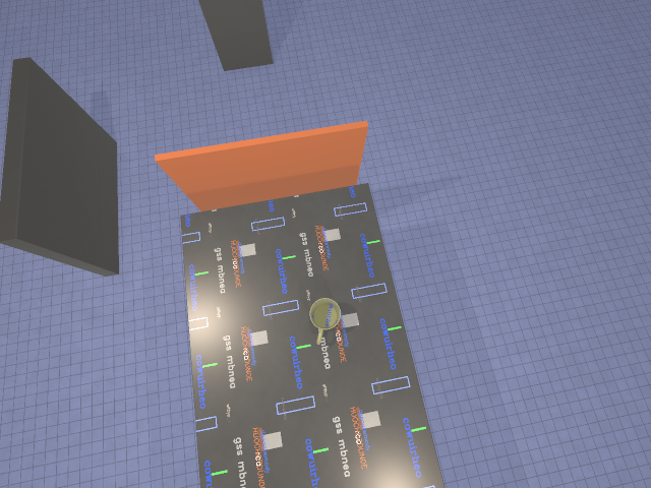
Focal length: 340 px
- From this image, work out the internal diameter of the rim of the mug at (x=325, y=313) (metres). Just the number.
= 0.077
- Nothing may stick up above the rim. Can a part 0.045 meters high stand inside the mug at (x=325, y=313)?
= Yes.
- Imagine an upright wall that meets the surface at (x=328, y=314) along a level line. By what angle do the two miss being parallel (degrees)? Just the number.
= 90
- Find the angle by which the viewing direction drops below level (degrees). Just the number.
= 73
